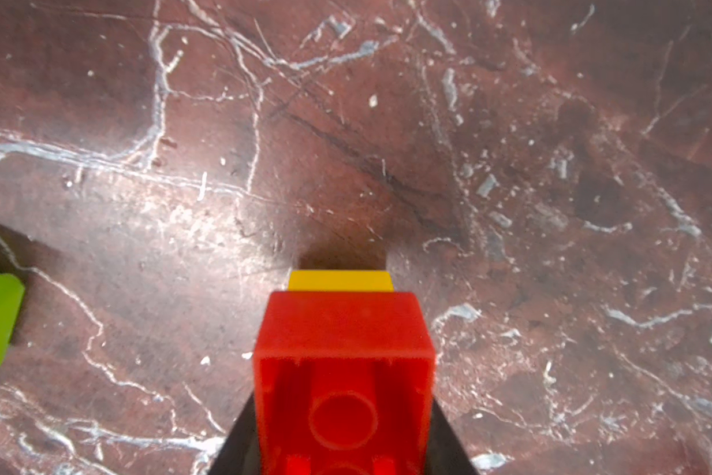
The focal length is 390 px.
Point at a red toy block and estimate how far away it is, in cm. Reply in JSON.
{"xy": [345, 355], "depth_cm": 6.7}
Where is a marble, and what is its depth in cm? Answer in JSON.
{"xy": [526, 71], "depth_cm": 11.5}
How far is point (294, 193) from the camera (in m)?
0.124
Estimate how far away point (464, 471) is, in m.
0.067
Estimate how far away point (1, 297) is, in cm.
11.8
